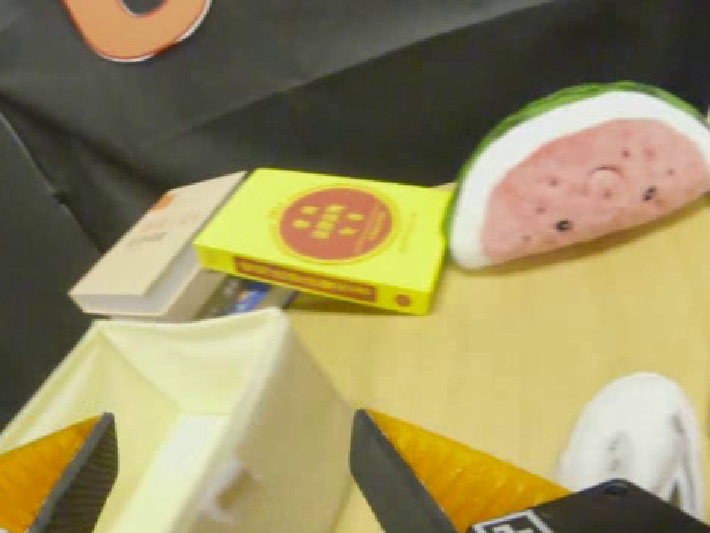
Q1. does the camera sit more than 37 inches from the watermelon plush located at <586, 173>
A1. No

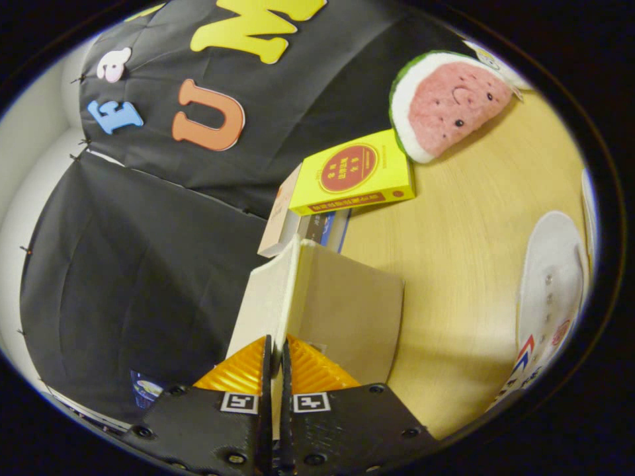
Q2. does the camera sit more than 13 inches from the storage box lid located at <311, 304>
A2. No

